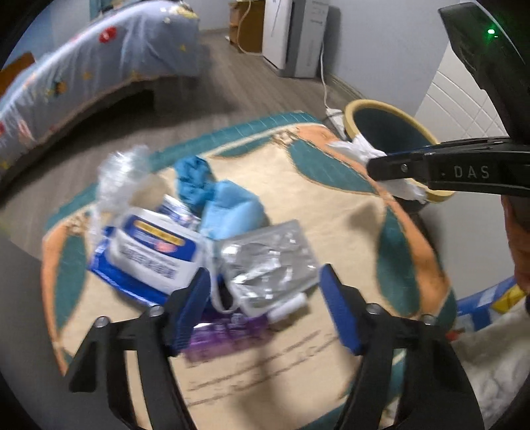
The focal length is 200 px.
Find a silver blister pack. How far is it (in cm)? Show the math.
Location: (268, 261)
Edge pixels: (252, 231), (284, 300)
Apparent span = √((284 - 252)² + (300 - 231)²) = 76 px
Real span ≈ 6.6 cm
Distance from the camera = focal length × real span / apparent span = 200 × 6.6 / 76 = 17.4 cm
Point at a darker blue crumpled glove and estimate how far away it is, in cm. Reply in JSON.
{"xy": [192, 178], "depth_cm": 20.4}
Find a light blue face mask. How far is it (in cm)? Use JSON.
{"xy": [232, 208], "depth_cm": 18.2}
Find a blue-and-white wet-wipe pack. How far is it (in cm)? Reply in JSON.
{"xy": [152, 254], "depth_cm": 15.8}
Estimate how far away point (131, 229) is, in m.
0.161
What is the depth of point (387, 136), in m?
0.396
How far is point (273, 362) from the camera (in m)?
0.150
